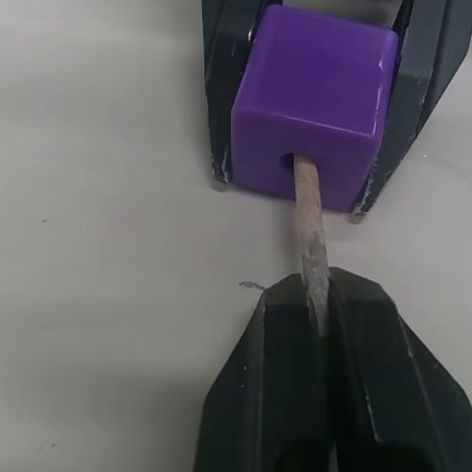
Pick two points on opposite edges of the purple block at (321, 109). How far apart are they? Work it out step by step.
Real size ≈ 2.8 cm
Opposite edges: (239, 91), (383, 124)
Size in the image = √((383 - 239)² + (124 - 91)²) = 148 px
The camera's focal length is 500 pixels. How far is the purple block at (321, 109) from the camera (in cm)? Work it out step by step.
Depth = focal length · real size / size in the image = 500 · 2.8 / 148 = 9.5 cm
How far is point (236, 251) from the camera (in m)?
0.107
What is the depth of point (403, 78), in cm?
9.9
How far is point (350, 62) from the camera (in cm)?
9.9
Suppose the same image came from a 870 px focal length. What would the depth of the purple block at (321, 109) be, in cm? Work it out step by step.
Depth = focal length · real size / size in the image = 870 · 2.8 / 148 = 16.5 cm
